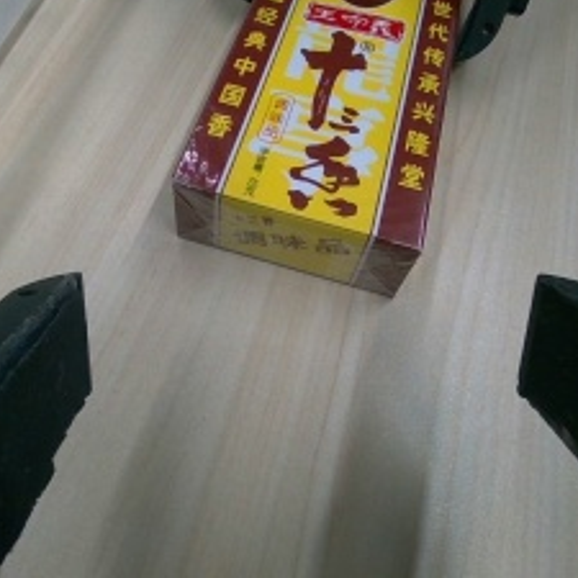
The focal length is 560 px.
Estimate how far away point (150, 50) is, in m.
0.18
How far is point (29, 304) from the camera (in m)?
0.08
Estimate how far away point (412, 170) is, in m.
0.13
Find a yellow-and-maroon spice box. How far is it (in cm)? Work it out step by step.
Location: (304, 173)
Opposite edges: (212, 94), (438, 130)
Size in the image = sqrt((438 - 212)^2 + (130 - 94)^2) = 229 px
Real size: about 5.7 cm
Depth = focal length * real size / size in the image = 560 * 5.7 / 229 = 13.9 cm
